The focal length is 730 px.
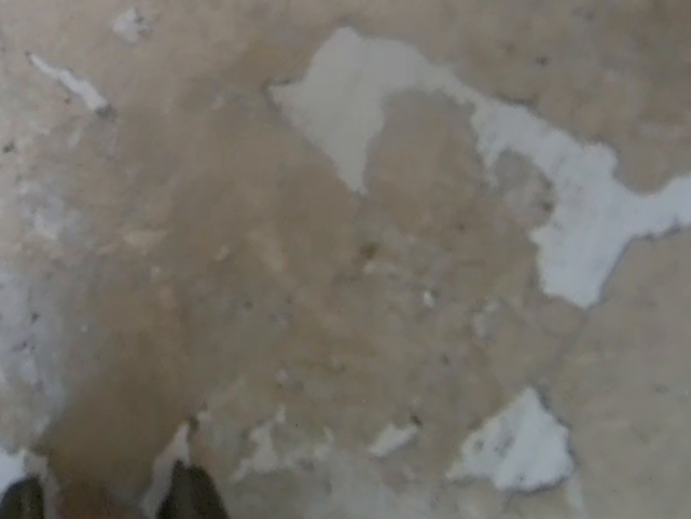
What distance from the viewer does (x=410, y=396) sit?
10.4 cm

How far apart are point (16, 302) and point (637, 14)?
78 millimetres

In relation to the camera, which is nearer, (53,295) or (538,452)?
(53,295)

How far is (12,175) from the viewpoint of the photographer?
79 mm

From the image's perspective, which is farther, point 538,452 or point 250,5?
point 538,452

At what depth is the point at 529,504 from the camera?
11.5cm

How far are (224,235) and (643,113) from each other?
0.05m

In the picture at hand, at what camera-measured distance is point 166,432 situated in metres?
0.10

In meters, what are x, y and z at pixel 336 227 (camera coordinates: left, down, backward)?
(0.002, -0.004, -0.093)

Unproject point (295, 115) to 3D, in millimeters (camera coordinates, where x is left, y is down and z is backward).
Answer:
(6, -15, -86)

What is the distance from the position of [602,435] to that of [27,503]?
0.07 m

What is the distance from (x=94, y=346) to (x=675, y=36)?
7.5cm

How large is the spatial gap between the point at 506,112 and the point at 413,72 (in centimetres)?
1.2

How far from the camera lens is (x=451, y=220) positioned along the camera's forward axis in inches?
3.80

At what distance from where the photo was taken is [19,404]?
90mm

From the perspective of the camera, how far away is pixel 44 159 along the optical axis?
7.9 cm

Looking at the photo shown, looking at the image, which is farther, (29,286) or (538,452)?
(538,452)

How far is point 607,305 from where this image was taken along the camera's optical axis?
4.19 inches

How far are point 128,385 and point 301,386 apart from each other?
0.072ft

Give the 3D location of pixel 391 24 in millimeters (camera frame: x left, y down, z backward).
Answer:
(-5, -25, -85)

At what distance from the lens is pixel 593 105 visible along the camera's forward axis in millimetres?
96
